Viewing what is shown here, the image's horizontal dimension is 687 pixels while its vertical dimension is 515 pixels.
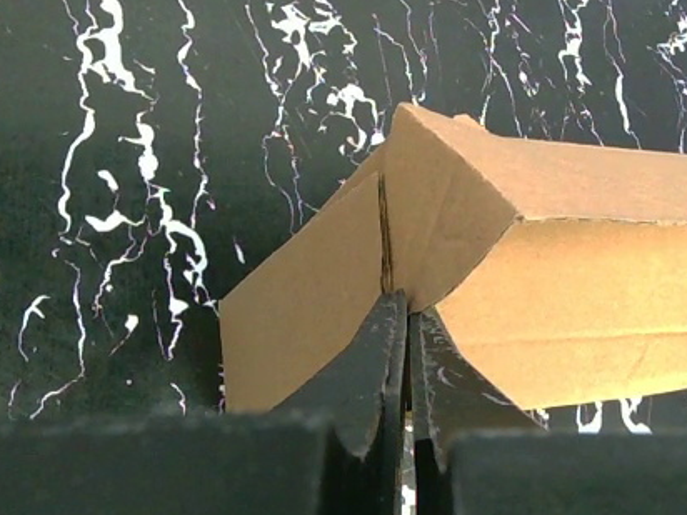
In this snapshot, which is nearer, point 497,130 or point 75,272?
point 75,272

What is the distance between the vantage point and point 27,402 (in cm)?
28.3

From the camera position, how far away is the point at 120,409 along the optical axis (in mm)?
295

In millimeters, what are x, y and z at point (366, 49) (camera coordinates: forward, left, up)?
(390, -14, 126)

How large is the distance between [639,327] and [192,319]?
7.84 inches

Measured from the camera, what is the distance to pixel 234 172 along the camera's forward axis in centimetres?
34.0

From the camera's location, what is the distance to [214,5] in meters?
0.359

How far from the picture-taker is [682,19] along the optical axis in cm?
52.7

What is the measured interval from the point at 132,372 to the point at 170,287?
0.041 meters

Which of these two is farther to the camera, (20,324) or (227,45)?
(227,45)

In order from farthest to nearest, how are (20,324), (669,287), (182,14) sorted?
(182,14), (20,324), (669,287)

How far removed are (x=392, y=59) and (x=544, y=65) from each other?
0.124m

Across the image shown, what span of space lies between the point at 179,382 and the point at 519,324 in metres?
0.173

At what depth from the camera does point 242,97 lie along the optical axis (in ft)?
1.154

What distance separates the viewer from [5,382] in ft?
0.925

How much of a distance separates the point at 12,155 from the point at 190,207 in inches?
3.09

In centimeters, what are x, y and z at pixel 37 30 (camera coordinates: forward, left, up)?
(32.0, 14.4, 10.8)

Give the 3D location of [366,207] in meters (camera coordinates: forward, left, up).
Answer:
(0.162, -0.006, 0.012)

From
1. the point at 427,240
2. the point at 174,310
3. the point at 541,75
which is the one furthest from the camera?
the point at 541,75

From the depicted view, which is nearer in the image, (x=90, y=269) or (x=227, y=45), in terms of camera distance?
(x=90, y=269)

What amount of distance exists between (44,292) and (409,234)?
8.17 inches

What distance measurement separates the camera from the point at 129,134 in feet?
1.066

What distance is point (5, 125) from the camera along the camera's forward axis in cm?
30.6
